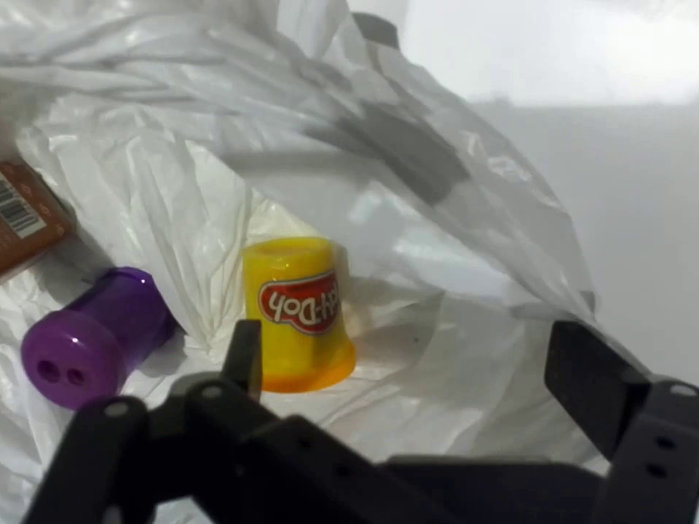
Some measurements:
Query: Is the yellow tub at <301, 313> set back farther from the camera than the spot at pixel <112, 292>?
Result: no
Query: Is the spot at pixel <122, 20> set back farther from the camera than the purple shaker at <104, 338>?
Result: no
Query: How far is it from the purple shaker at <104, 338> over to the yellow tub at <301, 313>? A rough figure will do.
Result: approximately 8 cm
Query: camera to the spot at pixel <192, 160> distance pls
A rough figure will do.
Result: approximately 22 cm
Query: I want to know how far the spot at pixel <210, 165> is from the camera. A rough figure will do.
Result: approximately 22 cm
